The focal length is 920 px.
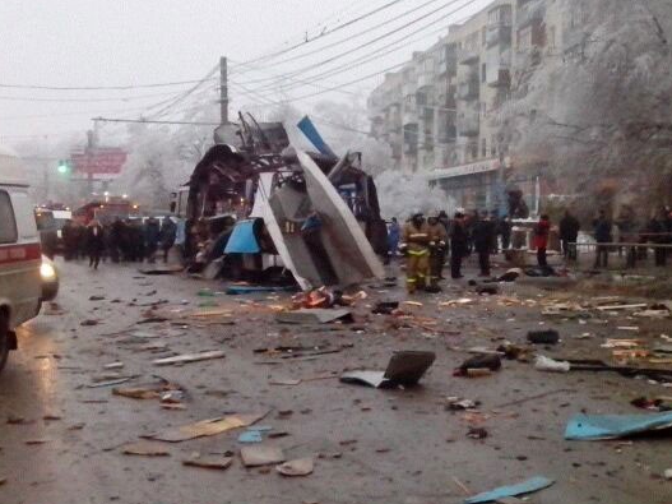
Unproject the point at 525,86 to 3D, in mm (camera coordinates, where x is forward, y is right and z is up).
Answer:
(28401, 5955, 5203)

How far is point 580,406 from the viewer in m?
7.98

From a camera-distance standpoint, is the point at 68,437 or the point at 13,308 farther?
the point at 13,308

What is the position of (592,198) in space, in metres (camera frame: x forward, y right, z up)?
(25.98, 7.38, 1.54)

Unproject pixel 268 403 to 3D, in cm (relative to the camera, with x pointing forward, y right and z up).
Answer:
(862, -62, -140)

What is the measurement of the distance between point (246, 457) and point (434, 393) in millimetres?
2683

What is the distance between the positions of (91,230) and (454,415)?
1149 inches

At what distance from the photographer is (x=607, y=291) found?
20043 millimetres

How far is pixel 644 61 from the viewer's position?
2193 centimetres

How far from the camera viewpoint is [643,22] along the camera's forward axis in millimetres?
22308

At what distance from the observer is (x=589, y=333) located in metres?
13.2

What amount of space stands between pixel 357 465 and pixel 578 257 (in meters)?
18.2

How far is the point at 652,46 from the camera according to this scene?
2209 centimetres

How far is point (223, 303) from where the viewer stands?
18891mm

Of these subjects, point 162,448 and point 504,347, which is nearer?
point 162,448

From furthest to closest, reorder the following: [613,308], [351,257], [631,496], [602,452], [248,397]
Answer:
[351,257] > [613,308] > [248,397] > [602,452] > [631,496]

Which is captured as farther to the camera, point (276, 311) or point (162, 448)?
point (276, 311)

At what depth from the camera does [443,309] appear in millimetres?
16803

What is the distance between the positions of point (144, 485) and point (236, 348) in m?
6.31

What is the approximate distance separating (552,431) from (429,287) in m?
13.5

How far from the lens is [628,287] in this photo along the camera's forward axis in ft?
65.4

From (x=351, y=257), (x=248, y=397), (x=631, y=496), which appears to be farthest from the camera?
(x=351, y=257)

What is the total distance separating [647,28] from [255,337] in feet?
46.5
